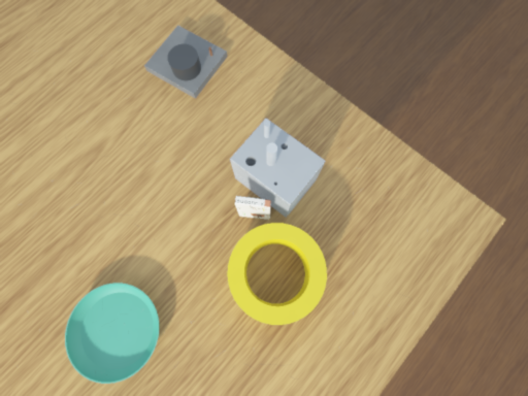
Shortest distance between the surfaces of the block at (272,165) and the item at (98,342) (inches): 7.3 inches
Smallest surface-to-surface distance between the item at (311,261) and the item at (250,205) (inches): 0.5 inches
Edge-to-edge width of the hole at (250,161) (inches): 0.5 inches
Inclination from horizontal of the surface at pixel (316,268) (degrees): 0°
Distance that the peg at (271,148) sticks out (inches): 1.5 inches
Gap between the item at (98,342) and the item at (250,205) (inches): 5.9 inches
